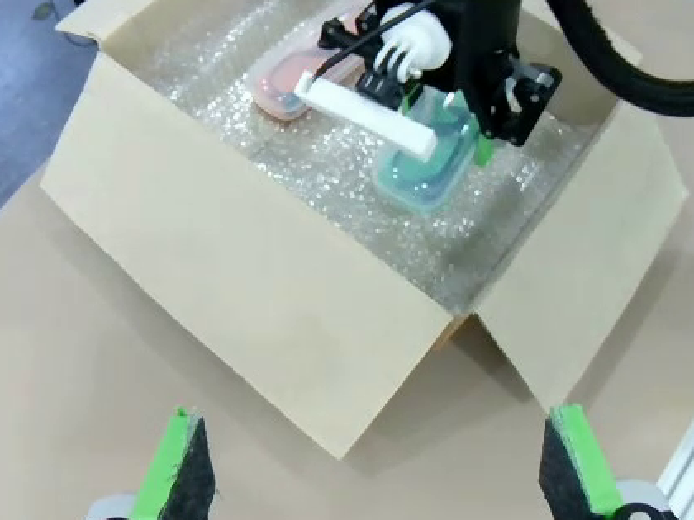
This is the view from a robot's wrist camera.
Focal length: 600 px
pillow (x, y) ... Can't see any pillow
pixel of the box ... [255, 266]
